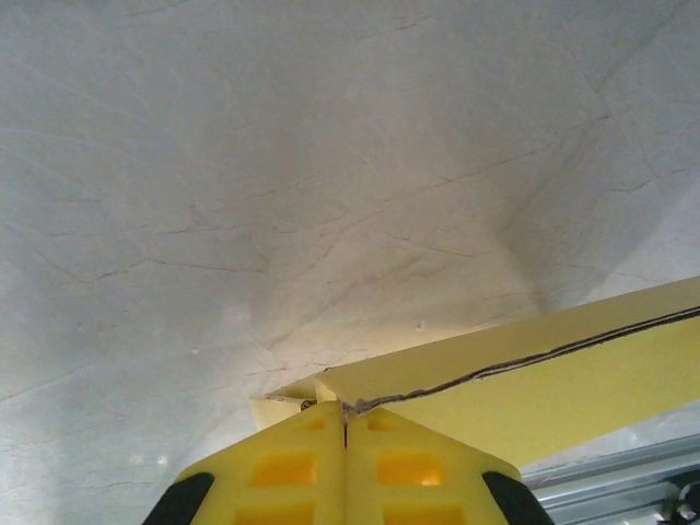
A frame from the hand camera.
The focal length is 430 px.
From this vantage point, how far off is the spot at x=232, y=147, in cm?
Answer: It's about 20.8 centimetres away.
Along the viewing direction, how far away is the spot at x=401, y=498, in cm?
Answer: The camera is 5.9 centimetres from the spot at x=401, y=498.
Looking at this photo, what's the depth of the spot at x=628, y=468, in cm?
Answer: Looks like 37.3 centimetres.
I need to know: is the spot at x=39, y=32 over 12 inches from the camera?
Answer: no
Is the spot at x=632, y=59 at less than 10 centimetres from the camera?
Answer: no
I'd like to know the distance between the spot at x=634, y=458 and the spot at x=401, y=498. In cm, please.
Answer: approx 41.8 centimetres
